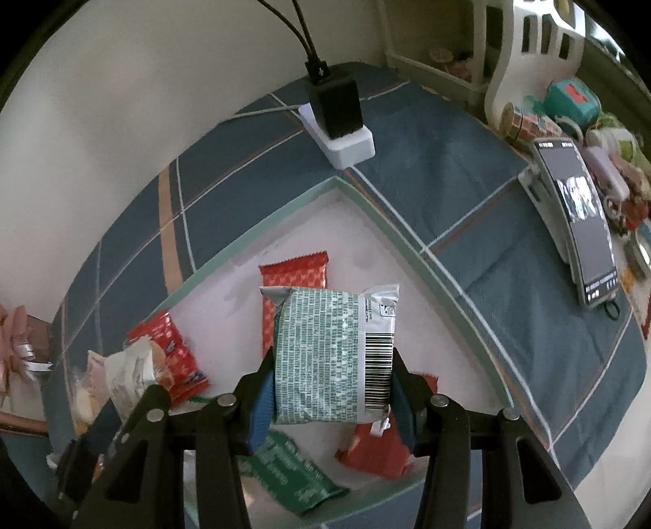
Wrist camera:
<question>Depth check: is point (x=130, y=223) in front of the red wafer bar at (x=293, y=277) from the camera's point of view? Format: JSON</question>
<answer>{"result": false}</answer>
<question>The green-printed packet at (x=332, y=358) or the tray at (x=326, y=228), which one's closer? Format: JSON</question>
<answer>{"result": "green-printed packet"}</answer>
<question>Quick one: depth of point (x=359, y=474), in millimeters? Format: JSON</question>
<answer>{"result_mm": 150}</answer>
<question>I need the actual distance from the green-printed packet at (x=332, y=358) to the red wafer bar at (x=293, y=277), not the on-screen one. Measure in millimeters. Format: JSON</question>
<answer>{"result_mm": 110}</answer>
<question>distance point (x=359, y=474) and the tray at (x=326, y=228)
Measure in millimeters. Format: JSON</question>
<answer>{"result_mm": 207}</answer>
<question>Compared with point (x=284, y=369), is point (x=272, y=272) closer to the camera? Format: JSON</question>
<answer>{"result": false}</answer>
<question>What distance is point (x=253, y=430) from the camera at, in millimeters? Format: JSON</question>
<answer>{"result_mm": 67}</answer>
<question>How far into the scene is point (x=187, y=301), counting from the camera, in millimeters? Format: JSON</question>
<answer>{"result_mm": 223}</answer>
